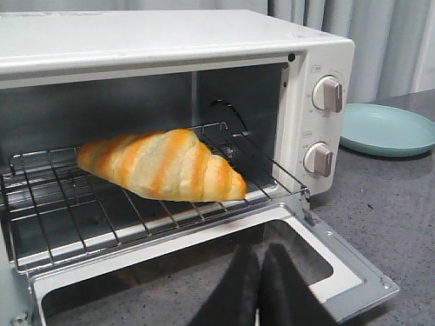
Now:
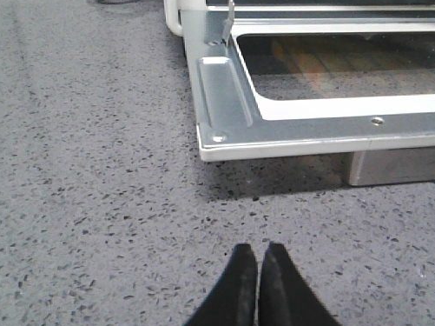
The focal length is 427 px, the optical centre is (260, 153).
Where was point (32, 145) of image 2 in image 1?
out of view
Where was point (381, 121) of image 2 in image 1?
out of view
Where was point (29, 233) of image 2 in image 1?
out of view
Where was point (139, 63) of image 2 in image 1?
out of view
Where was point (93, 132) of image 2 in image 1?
out of view
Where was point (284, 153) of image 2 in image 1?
out of view
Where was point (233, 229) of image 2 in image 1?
out of view
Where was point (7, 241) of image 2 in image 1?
out of view
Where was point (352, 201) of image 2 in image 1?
out of view
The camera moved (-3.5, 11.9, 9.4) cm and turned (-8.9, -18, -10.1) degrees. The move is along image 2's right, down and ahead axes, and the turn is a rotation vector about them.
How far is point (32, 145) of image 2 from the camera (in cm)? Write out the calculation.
Same point in image 1: out of view, so can't triangulate
Depth ≈ 23.4 cm
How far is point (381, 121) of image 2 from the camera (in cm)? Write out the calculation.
Same point in image 1: out of view, so can't triangulate
Depth ≈ 19.8 cm
